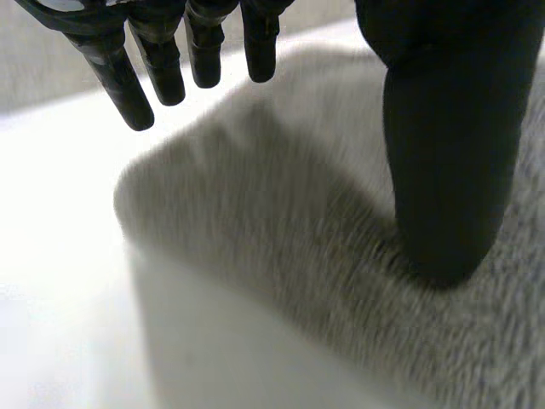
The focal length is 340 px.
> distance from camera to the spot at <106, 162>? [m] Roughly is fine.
Somewhere near 0.45 m.
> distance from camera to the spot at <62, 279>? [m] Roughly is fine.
Somewhere near 0.32 m.
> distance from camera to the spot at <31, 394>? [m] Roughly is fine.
Somewhere near 0.25 m.
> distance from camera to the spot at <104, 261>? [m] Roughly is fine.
Somewhere near 0.33 m.
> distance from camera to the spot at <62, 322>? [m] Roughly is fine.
Somewhere near 0.29 m.
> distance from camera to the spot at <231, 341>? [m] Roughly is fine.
Somewhere near 0.28 m.
